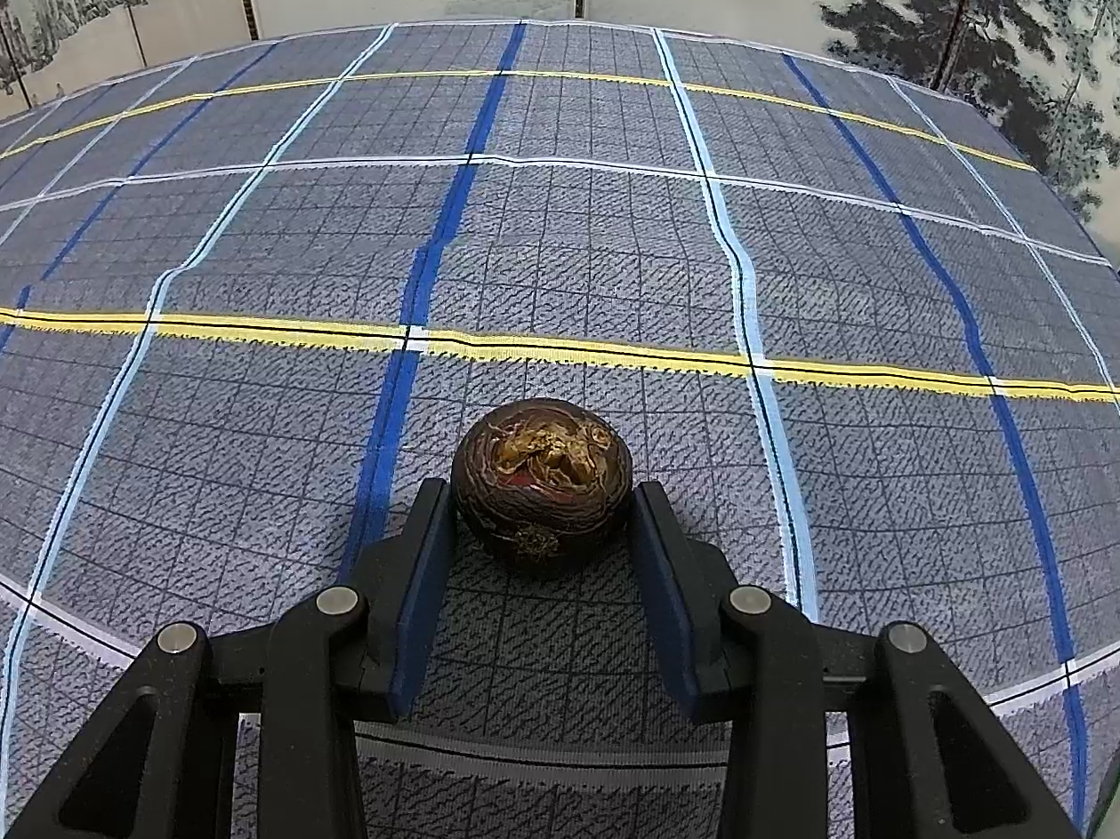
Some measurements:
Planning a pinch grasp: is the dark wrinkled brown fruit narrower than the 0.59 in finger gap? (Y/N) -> N
